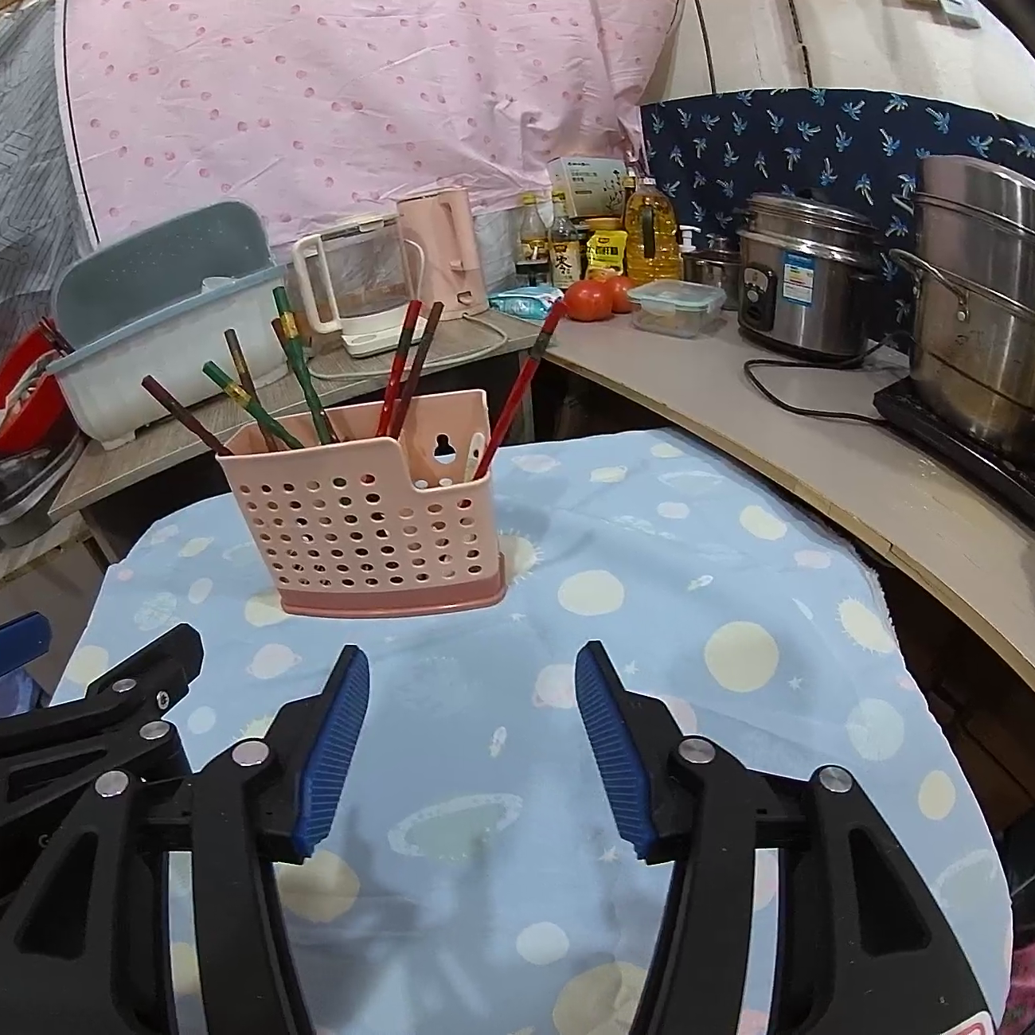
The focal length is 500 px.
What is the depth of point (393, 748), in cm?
27.8
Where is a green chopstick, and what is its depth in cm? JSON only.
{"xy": [214, 372], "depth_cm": 26.6}
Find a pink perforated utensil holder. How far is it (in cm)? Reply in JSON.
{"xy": [347, 533], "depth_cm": 32.9}
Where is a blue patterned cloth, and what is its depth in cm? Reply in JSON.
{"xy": [475, 892], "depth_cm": 20.2}
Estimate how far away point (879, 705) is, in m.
0.230
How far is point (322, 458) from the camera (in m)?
0.292
